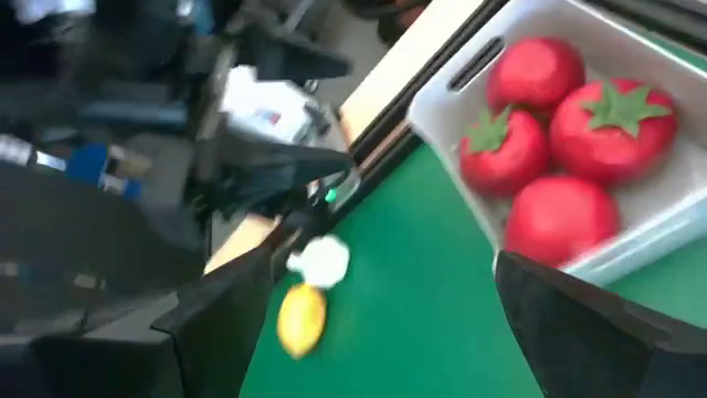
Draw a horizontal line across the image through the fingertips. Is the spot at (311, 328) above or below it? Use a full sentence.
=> The spot at (311, 328) appears below the fingertips in the image.
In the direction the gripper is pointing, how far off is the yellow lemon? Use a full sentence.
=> Counting only the direction the gripper points, the yellow lemon is ahead of the jaw tips by 23.5 centimetres.
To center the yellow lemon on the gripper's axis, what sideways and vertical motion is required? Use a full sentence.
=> Relative to where the gripper currently aims, the yellow lemon lies 6.9 centimetres left and 19.7 centimetres down.
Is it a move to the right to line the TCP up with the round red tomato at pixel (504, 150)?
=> yep
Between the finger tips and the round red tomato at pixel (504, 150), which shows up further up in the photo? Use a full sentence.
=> In the photo, the round red tomato at pixel (504, 150) appears further up.
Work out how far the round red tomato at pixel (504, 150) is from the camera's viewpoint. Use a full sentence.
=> Relative to the camera, the round red tomato at pixel (504, 150) sits at a depth of 25.4 centimetres.
